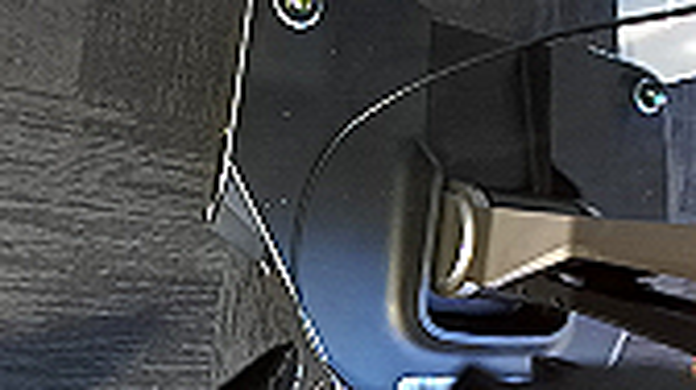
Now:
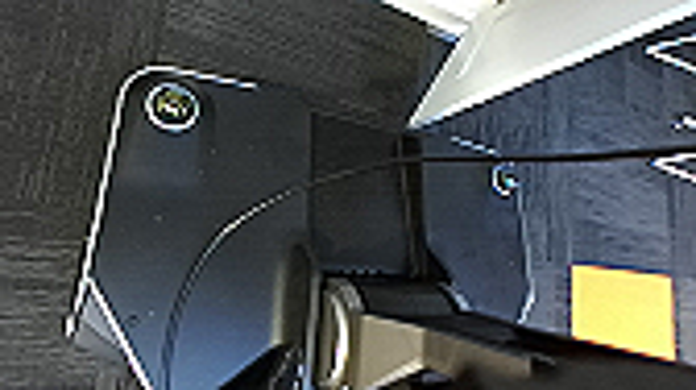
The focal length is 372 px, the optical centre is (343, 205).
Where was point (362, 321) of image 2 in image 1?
[492, 214]
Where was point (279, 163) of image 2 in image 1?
[399, 66]
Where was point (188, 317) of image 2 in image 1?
[314, 208]
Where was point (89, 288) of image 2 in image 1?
[230, 173]
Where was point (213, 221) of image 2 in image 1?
[336, 119]
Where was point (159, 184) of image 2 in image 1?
[287, 81]
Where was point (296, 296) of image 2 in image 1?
[415, 197]
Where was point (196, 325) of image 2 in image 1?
[321, 216]
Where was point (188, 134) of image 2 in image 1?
[313, 31]
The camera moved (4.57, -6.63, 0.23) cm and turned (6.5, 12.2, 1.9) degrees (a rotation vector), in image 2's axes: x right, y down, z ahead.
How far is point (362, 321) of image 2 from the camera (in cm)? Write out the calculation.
Same point in image 1: (492, 214)
Lens distortion: small
Without the rotation = (492, 214) rotated by (-6.5, -12.2, -1.9) degrees = (408, 251)
Disparity in y = 251 − 321 = -70 px
Pixels from centre = 251 − 205 = 46 px
Depth = (focal length × move down − pixels from centre × move ahead) ÷ disparity = (372 × (-6.63) − 46 × 0.23) ÷ (-70) = (-2466.36 − 10.58) ÷ (-70) = -2476.94 ÷ (-70) = 35.4 cm
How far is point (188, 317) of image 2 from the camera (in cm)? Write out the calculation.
Same point in image 1: (314, 208)
Lens distortion: small
Without the rotation = (314, 208) rotated by (-6.5, -12.2, -1.9) degrees = (232, 254)
Disparity in y = 254 − 317 = -63 px
Pixels from centre = 254 − 205 = 49 px
Depth = (focal length × move down − pixels from centre × move ahead) ÷ disparity = (372 × (-6.63) − 49 × 0.23) ÷ (-63) = (-2466.36 − 11.27) ÷ (-63) = -2477.63 ÷ (-63) = 39.3 cm
